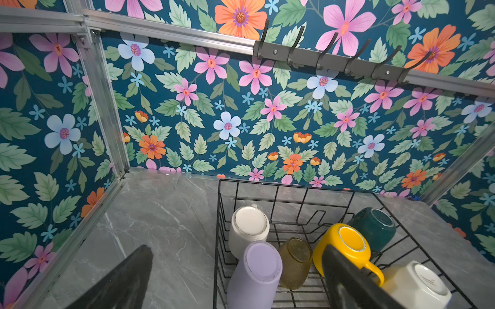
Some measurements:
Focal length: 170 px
Query: How far in front of the tool tip does the white mug @ (250, 228) sit along the tool axis, ignoring sideways offset?
(A) 19.1 cm (B) 8.3 cm (C) 12.6 cm (D) 5.5 cm
Result: (A)
Query: How far do I need to slide sideways to line up with the white mug @ (250, 228)?
(A) right: 2.2 cm (B) left: 2.2 cm
Result: (A)
Query: Is the lilac tumbler @ (251, 289) on the left or right of the gripper as seen in the photo?
(A) left (B) right
Result: (B)
Query: Using the camera on my hand, how far up or down is the lilac tumbler @ (251, 289) from where I point?
(A) up: 18.4 cm (B) down: 18.4 cm
Result: (B)
Query: Project the fingertip-to-lilac tumbler @ (251, 289) vector onto the approach axis: how long is it?
(A) 7.8 cm (B) 4.0 cm
Result: (A)
